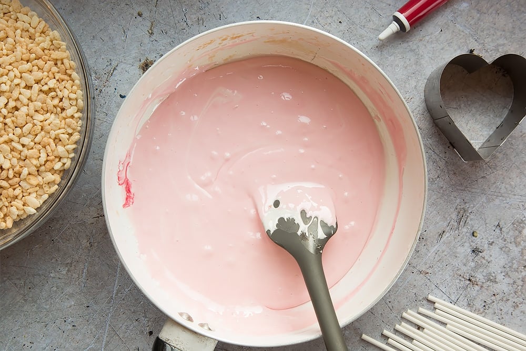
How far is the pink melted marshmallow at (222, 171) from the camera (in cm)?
63.4
